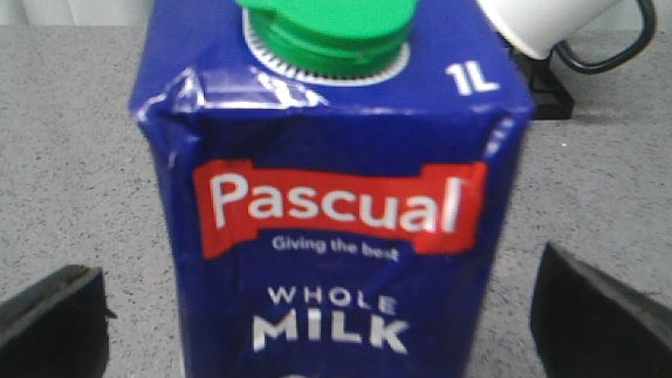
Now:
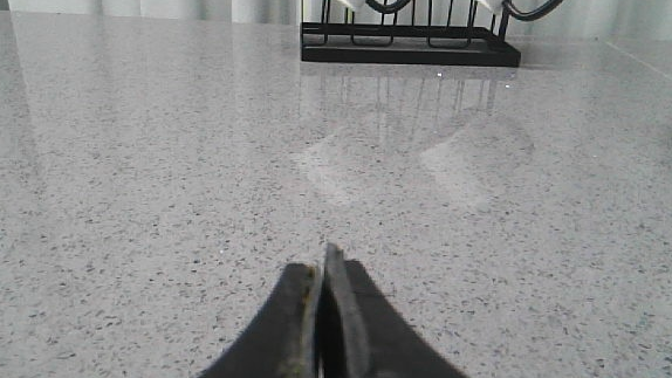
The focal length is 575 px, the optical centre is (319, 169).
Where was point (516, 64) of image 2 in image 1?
[568, 116]
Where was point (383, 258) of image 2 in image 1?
out of view
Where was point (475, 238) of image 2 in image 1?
out of view
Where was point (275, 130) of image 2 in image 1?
hidden
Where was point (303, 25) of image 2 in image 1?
hidden
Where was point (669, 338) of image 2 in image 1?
out of view
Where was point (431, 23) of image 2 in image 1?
hidden
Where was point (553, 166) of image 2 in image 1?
out of view
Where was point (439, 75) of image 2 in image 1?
hidden
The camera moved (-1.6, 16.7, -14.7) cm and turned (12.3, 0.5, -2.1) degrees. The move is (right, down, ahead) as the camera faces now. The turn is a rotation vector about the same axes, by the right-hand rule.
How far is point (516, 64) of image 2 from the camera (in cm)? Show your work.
In image 1: (568, 116)
Lens distortion: small
Without the rotation = (568, 116) rotated by (-12.3, -0.5, 2.1) degrees = (563, 249)
Shift in y = 249 − 64 = 185 px
Pixels from centre = 249 − 169 = 80 px
Depth = (focal length × move down − pixels from centre × move ahead) ÷ shift = (575 × 16.7 − 80 × (-14.7)) ÷ 185 = (9602.5 − (-1176)) ÷ 185 = 10778.5 ÷ 185 = 58.3 cm
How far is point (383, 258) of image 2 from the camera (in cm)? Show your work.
In image 1: out of view, so can't triangulate
Depth by eye ≈ 27.2 cm
